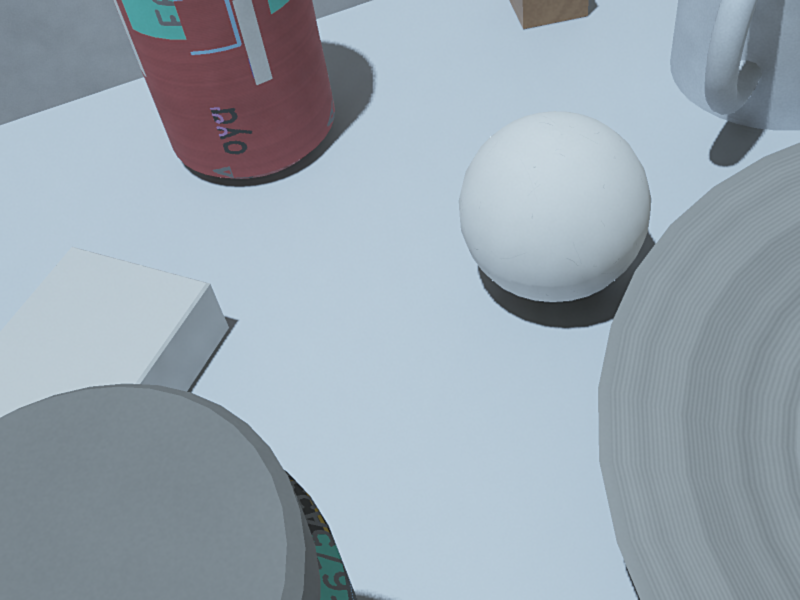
Q: Which one's nearer, point (295, 74) or the ball seen at (555, 206)?
A: ball seen at (555, 206)
Q: Can you tell if point (790, 5) is closer to the camera than point (599, 167)? (Y/N)
A: N
Q: Does point (794, 37) lie beyond 14 cm of the camera? (Y/N)
A: Y
